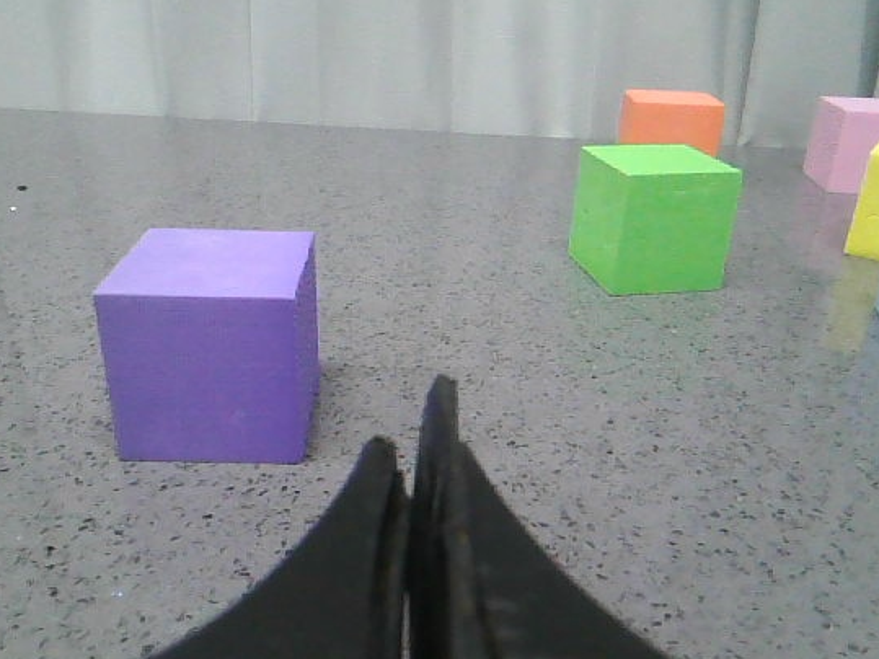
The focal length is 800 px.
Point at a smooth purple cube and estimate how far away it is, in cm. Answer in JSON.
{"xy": [214, 344], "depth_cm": 24.4}
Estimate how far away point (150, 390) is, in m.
0.250
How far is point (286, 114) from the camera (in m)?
0.749
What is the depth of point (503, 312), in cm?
37.9
